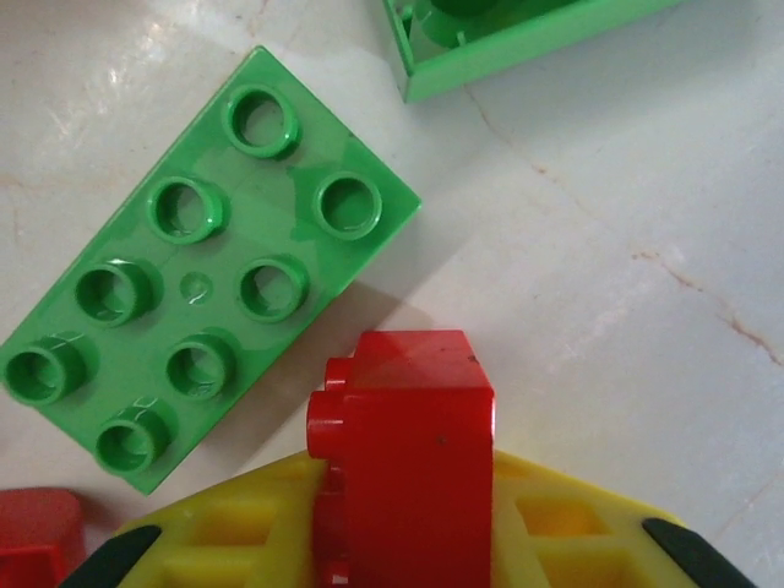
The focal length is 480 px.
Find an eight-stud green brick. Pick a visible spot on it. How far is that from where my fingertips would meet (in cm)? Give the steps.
Where the fingertips would meet: pixel (400, 472), depth ≈ 9.4 cm
Eight-stud green brick: pixel (265, 208), depth ≈ 6.7 cm
Forward = object depth - fingertip depth = 6.7 - 9.4 = -2.7 cm
Right of the fingertips ≈ -1.9 cm
Down from the fingertips ≈ -4.7 cm
Distance = √(forward² + right² + down²) = √((-2.7)² + (-1.9)² + (-4.7)²) = 5.7 cm
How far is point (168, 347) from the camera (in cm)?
7.0
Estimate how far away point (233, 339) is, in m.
0.07
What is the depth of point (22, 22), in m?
0.08
